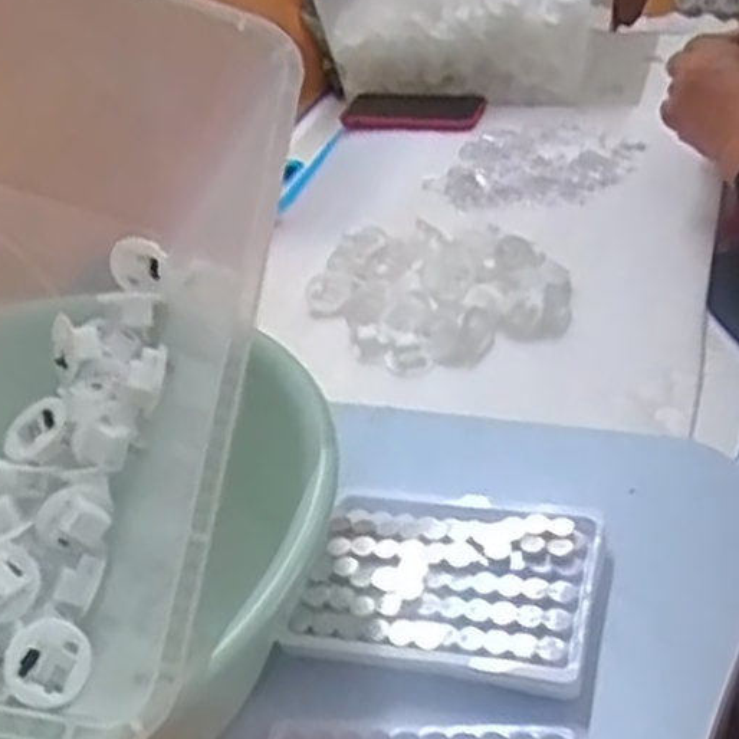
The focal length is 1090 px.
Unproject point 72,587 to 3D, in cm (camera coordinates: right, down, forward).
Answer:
(-12.4, 9.1, 46.3)

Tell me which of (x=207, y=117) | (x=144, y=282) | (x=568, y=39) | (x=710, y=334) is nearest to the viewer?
(x=207, y=117)

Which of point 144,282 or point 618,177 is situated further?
point 618,177

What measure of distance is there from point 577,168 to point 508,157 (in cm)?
6.8

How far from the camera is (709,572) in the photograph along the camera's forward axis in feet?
1.61

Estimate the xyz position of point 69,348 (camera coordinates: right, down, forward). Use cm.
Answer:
(-13.6, -0.9, 50.0)

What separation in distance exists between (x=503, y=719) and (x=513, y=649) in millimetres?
28

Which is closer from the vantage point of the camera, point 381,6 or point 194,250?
point 194,250

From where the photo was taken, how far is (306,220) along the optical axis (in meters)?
0.88

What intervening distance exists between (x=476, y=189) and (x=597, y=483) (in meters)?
0.42

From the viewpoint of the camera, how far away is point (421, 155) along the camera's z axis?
967 millimetres

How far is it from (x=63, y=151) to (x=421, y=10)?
0.59m

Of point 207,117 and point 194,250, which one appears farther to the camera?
point 194,250

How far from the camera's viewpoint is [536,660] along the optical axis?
444 mm

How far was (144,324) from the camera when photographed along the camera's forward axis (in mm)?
522

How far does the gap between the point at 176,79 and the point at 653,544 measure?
0.994 feet

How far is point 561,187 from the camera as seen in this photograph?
89.4cm

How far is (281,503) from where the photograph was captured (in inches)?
21.17

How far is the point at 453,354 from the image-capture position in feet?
2.40

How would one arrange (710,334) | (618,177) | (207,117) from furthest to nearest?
(618,177), (710,334), (207,117)

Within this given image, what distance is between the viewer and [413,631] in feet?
1.51

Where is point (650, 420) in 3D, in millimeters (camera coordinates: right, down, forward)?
(175, 32, 675)

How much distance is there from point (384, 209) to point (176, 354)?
0.42 meters
